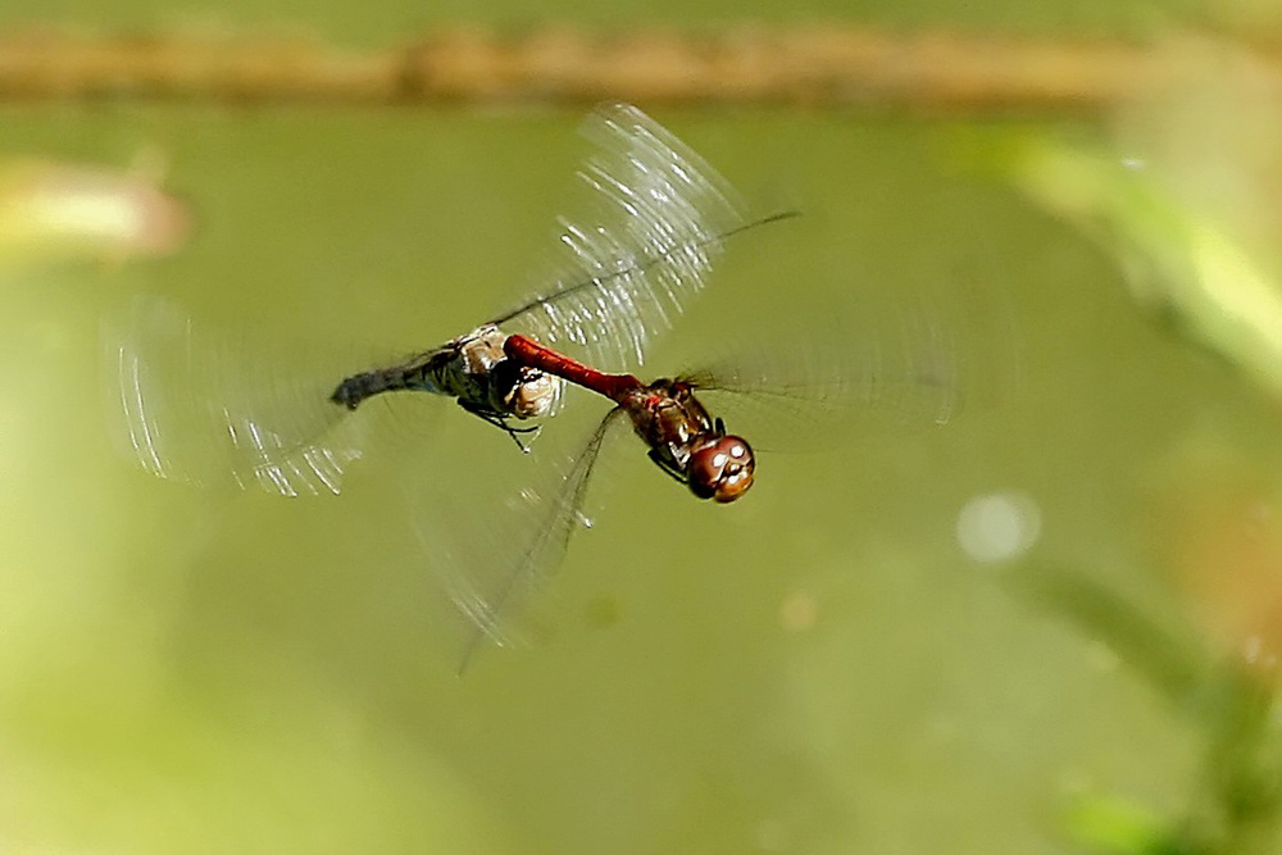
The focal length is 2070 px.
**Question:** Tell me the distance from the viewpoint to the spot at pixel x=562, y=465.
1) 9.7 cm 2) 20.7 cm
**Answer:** 2

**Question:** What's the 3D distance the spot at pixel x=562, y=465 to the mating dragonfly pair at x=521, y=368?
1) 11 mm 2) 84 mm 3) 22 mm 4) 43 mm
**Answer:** 1

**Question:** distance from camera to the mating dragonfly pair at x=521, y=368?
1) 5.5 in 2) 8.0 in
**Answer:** 2

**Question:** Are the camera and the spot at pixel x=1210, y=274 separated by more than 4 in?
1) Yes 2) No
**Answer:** 1

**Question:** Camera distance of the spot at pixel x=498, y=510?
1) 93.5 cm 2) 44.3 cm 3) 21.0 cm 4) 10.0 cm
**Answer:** 3

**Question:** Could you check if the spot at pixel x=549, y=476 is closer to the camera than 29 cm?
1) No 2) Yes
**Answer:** 2

